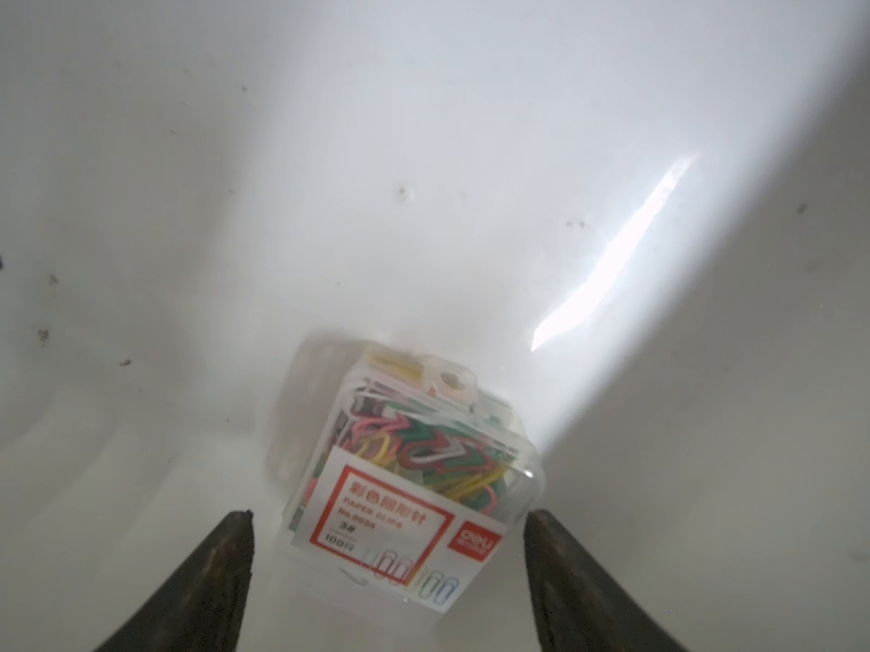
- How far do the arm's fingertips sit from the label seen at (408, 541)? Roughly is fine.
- approximately 6 millimetres
